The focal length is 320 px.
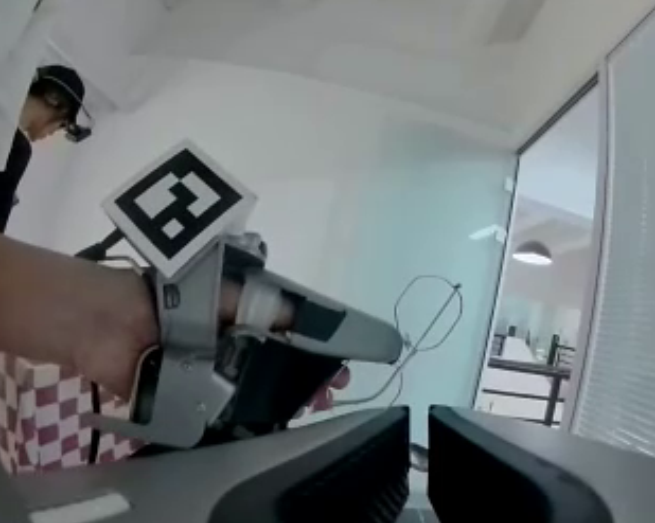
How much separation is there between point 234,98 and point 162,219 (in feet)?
6.775

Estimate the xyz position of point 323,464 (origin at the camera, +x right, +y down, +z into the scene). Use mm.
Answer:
(-3, 51, 75)

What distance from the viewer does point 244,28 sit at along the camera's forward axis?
6.349 ft

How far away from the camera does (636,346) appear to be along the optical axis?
0.535 metres

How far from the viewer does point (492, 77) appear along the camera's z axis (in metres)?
1.672

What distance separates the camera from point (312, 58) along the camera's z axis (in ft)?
6.077

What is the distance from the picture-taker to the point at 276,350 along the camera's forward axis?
194 mm

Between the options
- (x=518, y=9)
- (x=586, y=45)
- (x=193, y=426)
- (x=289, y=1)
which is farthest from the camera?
(x=289, y=1)

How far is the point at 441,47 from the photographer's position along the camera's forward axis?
5.675ft

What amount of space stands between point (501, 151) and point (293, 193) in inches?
49.37

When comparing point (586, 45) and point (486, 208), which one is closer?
point (586, 45)

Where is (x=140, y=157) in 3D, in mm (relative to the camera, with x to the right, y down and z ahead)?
(-1222, -640, 1993)

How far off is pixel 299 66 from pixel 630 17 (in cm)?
176.8

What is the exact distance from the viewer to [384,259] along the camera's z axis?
1.735 m

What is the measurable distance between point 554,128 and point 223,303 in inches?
64.91

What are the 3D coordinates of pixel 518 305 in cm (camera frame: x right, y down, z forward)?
(179.4, 44.8, 266.1)

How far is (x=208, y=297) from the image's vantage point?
0.179 metres

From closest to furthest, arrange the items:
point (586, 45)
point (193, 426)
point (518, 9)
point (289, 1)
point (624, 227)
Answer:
point (193, 426) < point (624, 227) < point (586, 45) < point (518, 9) < point (289, 1)

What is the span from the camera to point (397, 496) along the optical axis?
3.68 inches

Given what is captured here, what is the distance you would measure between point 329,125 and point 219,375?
1.843m

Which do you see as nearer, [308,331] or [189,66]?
[308,331]

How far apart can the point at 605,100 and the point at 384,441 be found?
131.0 cm

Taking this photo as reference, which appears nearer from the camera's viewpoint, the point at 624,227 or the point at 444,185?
the point at 624,227
